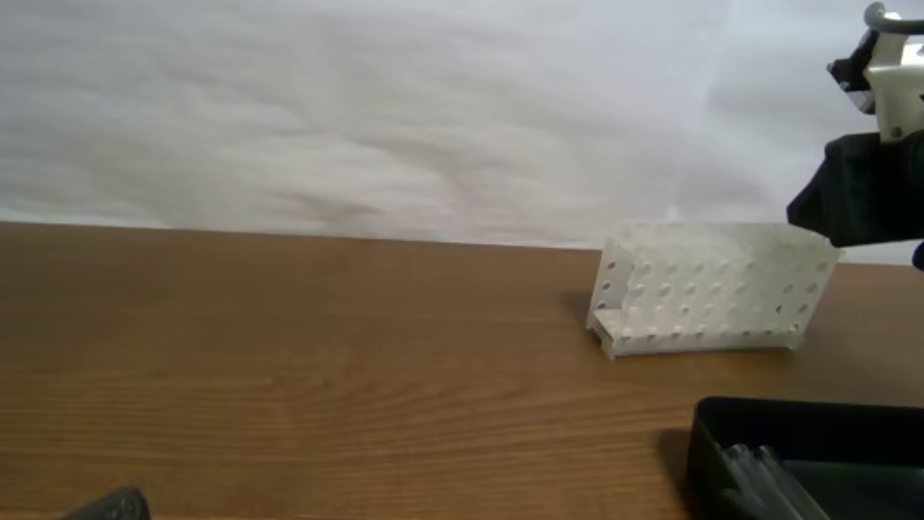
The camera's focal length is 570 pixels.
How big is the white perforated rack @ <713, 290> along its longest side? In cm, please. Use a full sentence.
A ruler laid along the white perforated rack @ <713, 290> would read about 18.4 centimetres.
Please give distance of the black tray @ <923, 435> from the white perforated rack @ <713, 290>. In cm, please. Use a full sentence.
The Euclidean distance from the black tray @ <923, 435> to the white perforated rack @ <713, 290> measures 15.7 centimetres.
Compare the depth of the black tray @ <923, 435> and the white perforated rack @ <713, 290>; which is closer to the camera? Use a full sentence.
In this photo, of the black tray @ <923, 435> and the white perforated rack @ <713, 290>, the one closer to the camera is the black tray.
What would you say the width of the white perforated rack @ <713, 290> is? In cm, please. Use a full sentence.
For the white perforated rack @ <713, 290>, the width is 10.4 centimetres.
